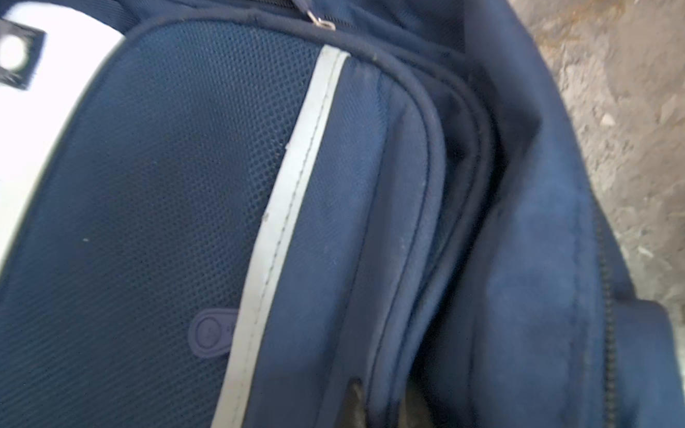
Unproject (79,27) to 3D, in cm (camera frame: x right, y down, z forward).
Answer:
(-10.8, -7.3, 15.4)

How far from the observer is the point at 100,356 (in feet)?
0.419

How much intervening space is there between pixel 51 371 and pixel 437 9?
179 millimetres

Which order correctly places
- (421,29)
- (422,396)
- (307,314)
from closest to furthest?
(422,396) < (307,314) < (421,29)

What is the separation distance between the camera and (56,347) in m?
0.132

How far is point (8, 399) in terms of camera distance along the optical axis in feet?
0.436

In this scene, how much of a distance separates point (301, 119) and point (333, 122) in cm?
1.1

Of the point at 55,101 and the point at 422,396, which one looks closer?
the point at 422,396

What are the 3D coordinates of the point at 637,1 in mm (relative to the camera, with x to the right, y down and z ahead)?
(149, -101, 154)

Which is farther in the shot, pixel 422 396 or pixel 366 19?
pixel 366 19

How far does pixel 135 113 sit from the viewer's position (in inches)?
5.46

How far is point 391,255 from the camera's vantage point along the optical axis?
96 millimetres

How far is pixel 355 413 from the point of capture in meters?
0.081

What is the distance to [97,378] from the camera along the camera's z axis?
0.127 metres

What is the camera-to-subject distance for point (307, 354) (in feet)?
0.353

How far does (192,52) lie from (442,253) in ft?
0.379

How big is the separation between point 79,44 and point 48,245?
0.077 m

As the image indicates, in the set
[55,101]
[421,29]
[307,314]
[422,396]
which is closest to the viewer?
[422,396]

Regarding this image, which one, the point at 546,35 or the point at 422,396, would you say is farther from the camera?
the point at 546,35

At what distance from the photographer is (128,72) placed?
0.469ft

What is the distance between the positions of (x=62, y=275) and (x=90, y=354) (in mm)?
28

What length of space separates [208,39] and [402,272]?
10.9 cm

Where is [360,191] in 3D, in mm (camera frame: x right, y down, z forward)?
(6, -7, 109)
